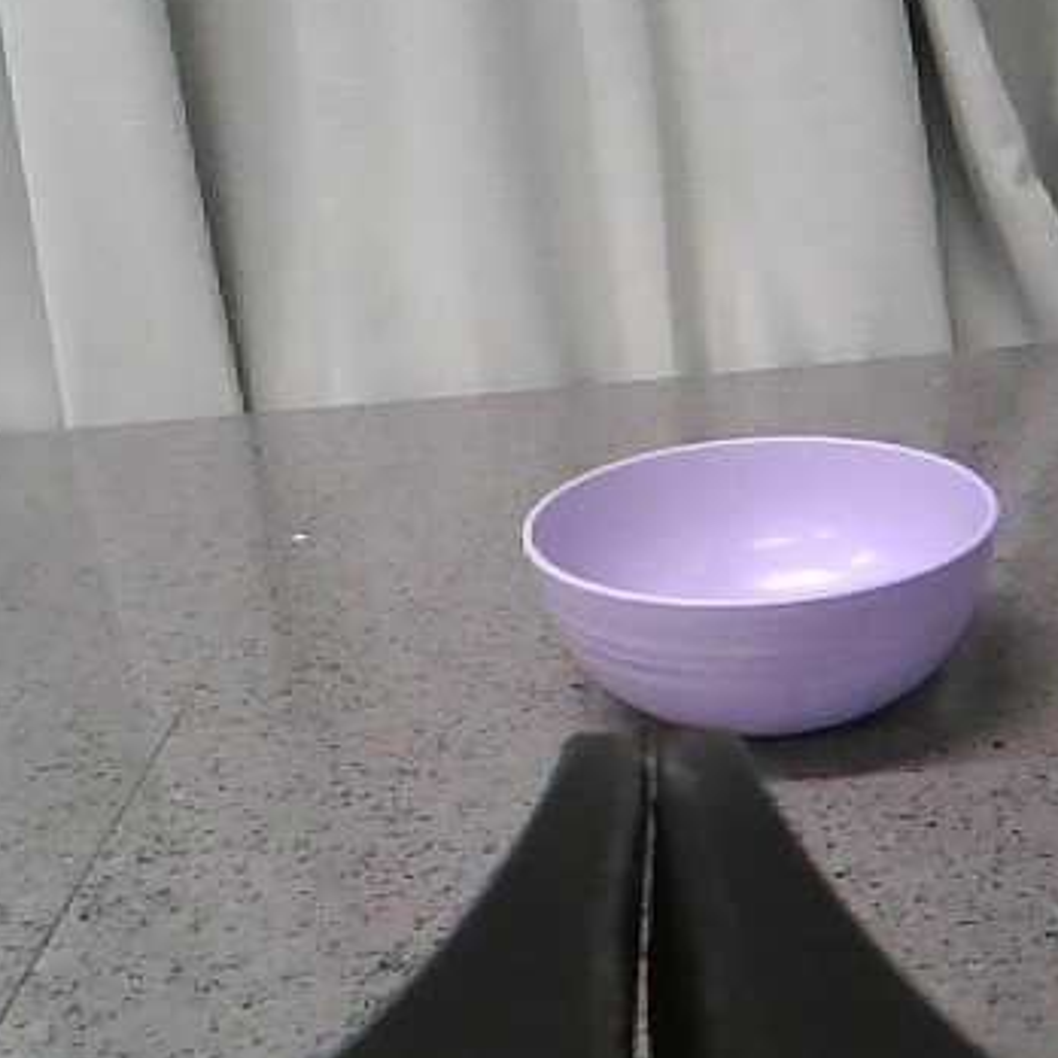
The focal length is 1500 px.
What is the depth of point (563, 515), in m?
0.451
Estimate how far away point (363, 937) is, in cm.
33.8
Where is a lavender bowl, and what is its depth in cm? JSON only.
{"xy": [749, 621], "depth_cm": 36.6}
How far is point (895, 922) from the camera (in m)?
0.327
